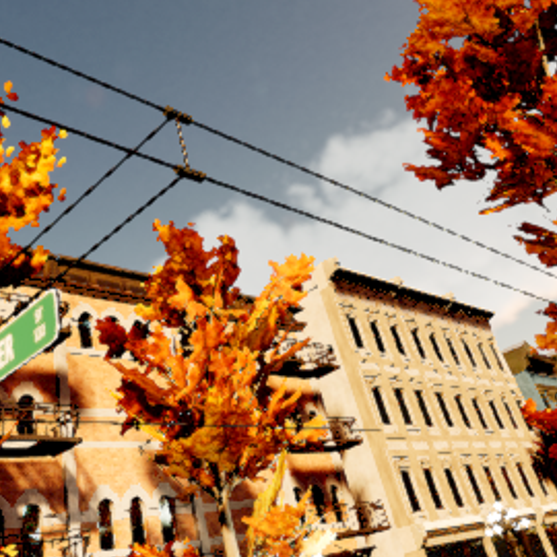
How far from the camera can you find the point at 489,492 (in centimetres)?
3006

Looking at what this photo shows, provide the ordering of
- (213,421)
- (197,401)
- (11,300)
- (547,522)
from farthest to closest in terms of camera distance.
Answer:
1. (547,522)
2. (11,300)
3. (197,401)
4. (213,421)

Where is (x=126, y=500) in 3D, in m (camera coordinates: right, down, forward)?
(-3.98, 5.49, 17.64)

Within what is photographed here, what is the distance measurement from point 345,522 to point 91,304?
37.0 feet

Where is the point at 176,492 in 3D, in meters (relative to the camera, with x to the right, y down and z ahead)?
(-2.91, 5.64, 18.99)

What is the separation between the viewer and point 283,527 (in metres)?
13.2

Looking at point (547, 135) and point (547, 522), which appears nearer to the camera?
point (547, 135)

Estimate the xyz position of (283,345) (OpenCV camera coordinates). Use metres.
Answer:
(0.04, 2.33, 25.76)

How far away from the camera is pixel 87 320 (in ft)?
63.4

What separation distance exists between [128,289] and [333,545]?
1037cm

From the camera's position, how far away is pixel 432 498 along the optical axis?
26889mm

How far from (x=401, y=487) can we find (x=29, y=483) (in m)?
14.0

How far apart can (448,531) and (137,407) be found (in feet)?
51.0

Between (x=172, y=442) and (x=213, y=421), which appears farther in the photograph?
(x=172, y=442)

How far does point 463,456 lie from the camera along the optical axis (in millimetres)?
30118

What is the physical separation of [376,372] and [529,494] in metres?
10.8

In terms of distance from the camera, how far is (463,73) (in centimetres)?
1107

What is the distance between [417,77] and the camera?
13.3 m

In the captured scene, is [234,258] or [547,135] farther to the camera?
[234,258]

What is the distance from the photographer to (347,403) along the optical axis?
88.2 feet

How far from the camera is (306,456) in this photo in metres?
23.9

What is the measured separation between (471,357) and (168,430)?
24668mm

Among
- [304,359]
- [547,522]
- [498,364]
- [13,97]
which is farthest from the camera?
[498,364]
